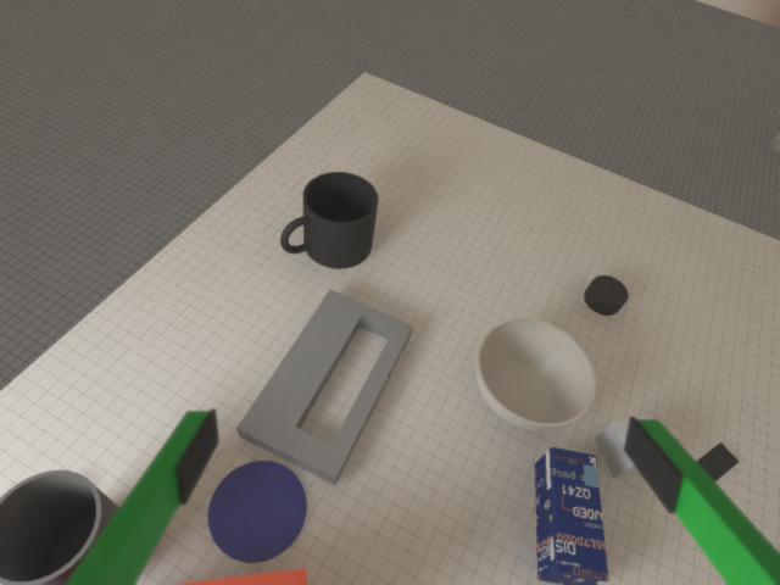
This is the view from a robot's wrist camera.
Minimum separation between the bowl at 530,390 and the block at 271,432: 7.8 centimeters
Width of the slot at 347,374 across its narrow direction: 3.9 centimeters
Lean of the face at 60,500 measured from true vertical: 0°
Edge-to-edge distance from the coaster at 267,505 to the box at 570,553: 21.3 centimeters
